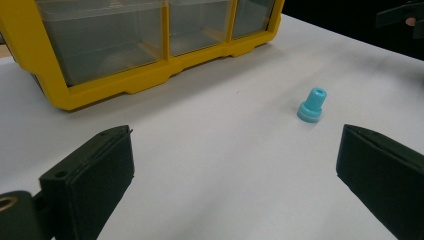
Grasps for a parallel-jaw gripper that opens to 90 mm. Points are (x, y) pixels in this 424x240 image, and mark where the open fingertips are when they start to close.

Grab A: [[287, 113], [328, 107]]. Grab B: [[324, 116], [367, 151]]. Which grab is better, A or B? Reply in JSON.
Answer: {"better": "A", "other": "misses"}

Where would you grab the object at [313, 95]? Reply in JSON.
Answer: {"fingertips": [[290, 103], [329, 120]]}

